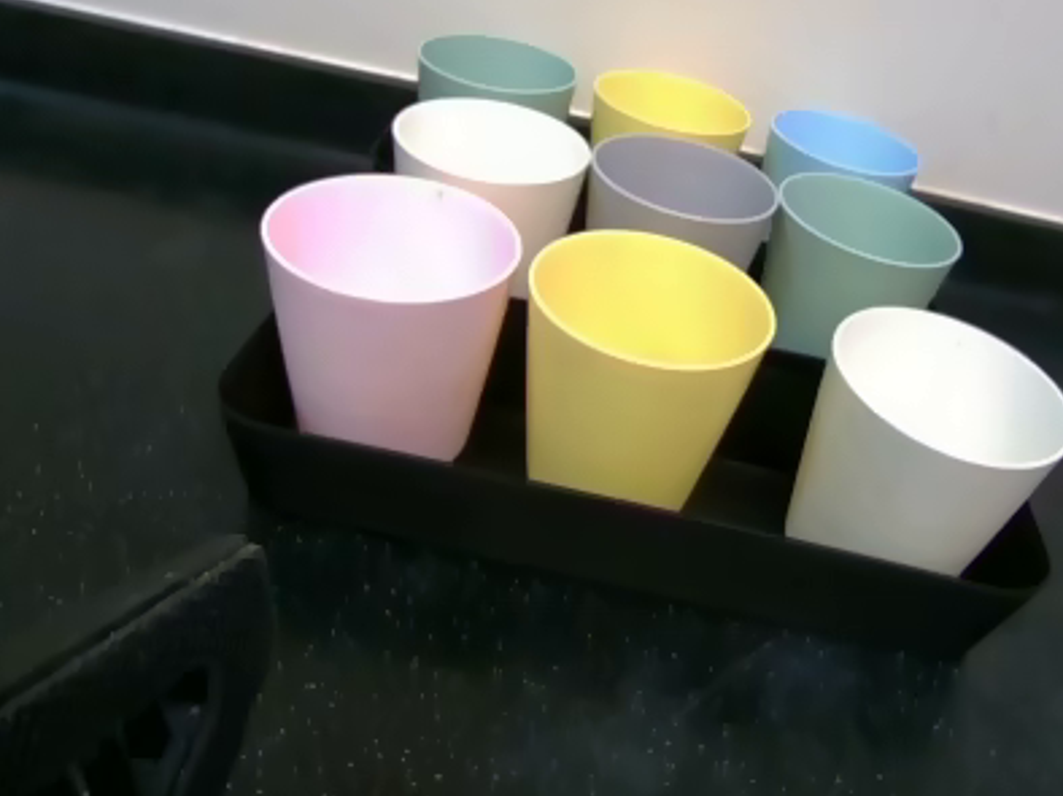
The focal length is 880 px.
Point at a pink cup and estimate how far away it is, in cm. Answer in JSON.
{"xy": [392, 246], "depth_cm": 29.4}
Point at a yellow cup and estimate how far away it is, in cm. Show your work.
Position in the image: (648, 314)
Edge pixels: (609, 496), (665, 237)
Apparent size = √((665 − 609)² + (496 − 237)²) = 265 px
Real size ≈ 8.8 cm
Distance from the camera = focal length × real size / apparent size = 880 × 8.8 / 265 = 29.2 cm
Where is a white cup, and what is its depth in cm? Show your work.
Position in the image: (924, 457)
Edge pixels: (816, 413), (1048, 473)
Apparent size = √((1048 − 816)² + (473 − 413)²) = 240 px
Real size ≈ 6.6 cm
Distance from the camera = focal length × real size / apparent size = 880 × 6.6 / 240 = 24.2 cm
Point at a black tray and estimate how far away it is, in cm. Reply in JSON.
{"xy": [708, 557], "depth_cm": 27.1}
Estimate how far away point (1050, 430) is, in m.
0.259
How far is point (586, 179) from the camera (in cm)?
35.8
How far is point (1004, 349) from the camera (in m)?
0.279
